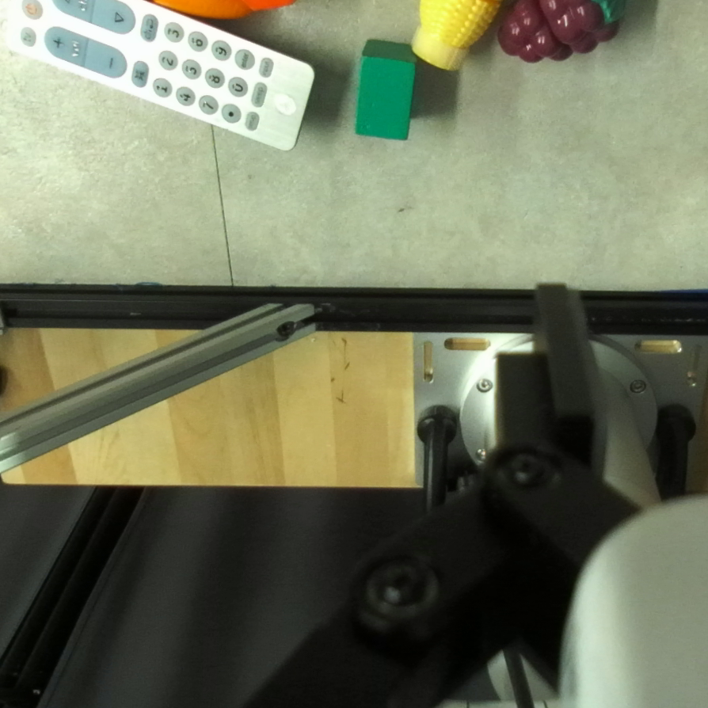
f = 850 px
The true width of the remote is 5 cm.
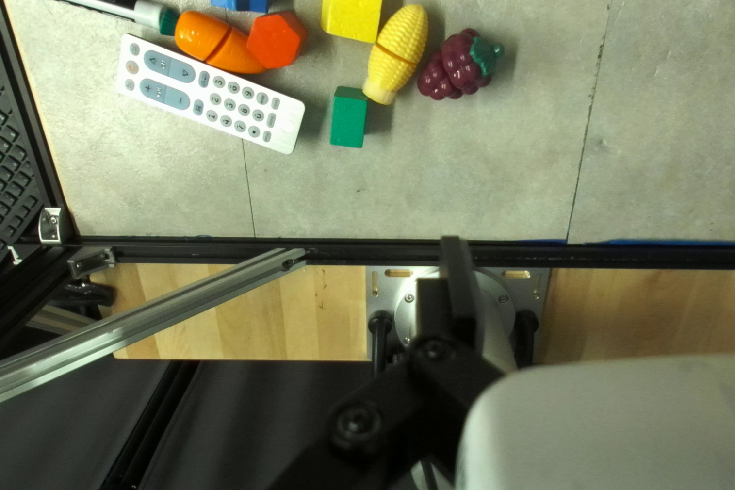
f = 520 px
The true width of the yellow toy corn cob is 4 cm.
